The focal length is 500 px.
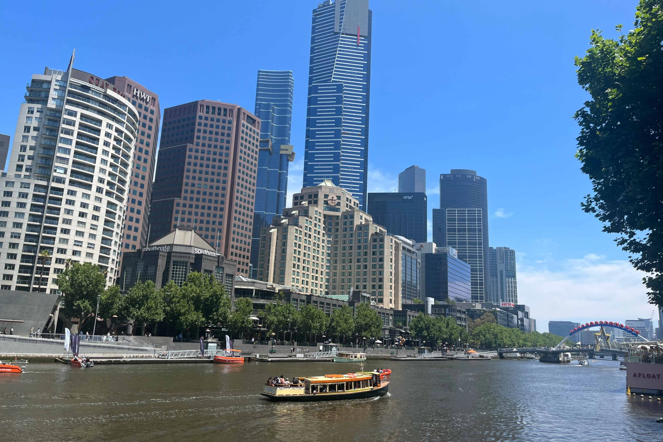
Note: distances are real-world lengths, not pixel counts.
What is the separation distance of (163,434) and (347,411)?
2262 cm

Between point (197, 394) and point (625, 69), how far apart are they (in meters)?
57.9

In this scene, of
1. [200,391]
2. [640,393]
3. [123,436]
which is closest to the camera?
[123,436]

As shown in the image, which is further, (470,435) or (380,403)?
(380,403)

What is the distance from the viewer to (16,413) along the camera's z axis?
43.6 meters

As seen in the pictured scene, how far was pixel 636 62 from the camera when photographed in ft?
151

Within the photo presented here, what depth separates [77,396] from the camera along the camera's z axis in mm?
52312

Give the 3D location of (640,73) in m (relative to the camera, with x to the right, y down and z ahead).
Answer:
(27.85, -13.27, 44.66)

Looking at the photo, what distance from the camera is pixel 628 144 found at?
49750mm

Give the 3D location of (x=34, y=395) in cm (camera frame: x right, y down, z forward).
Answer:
(-3062, 1805, 5116)

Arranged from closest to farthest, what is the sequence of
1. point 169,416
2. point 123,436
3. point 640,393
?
point 123,436, point 169,416, point 640,393

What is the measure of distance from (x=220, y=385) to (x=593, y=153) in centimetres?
5483

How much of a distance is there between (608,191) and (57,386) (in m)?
65.3

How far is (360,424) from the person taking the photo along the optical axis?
161ft

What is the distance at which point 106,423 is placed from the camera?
4228 centimetres

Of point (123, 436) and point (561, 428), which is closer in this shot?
point (123, 436)

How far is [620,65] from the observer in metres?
50.1

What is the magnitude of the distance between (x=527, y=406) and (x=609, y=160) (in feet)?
116

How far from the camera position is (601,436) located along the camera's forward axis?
47.2m

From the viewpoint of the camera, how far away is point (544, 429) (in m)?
50.6

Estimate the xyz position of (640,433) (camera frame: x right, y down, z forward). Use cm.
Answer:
(2992, 2056, 4803)

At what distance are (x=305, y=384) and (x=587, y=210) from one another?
38.3m
